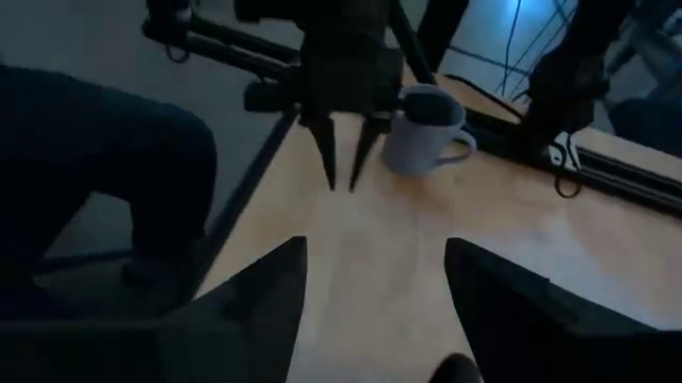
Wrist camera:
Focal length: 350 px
Please report the distance between the lens and the point at (241, 181). -> 422 millimeters
Is it the case that the point at (370, 184) is closer to the camera than the point at (84, 147)? Reply YES or NO. -> YES
How far is the point at (516, 228) located from the point at (43, 27)? -> 2288 millimeters
Give me the depth of the point at (392, 211). -> 451 millimeters
Estimate depth: the point at (389, 234). -> 425 millimeters
